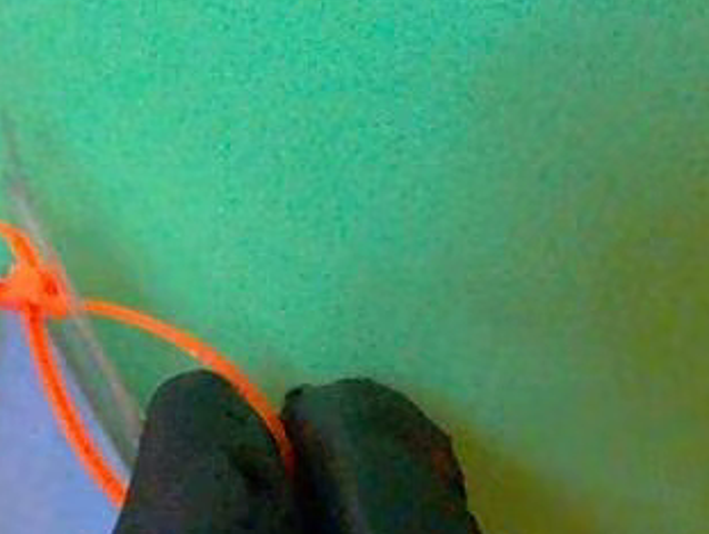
far object point (108, 254) vs point (370, 74)	point (108, 254)
point (653, 507) camera depth (cm)	8.4
range to point (336, 416) (cm)	9.5
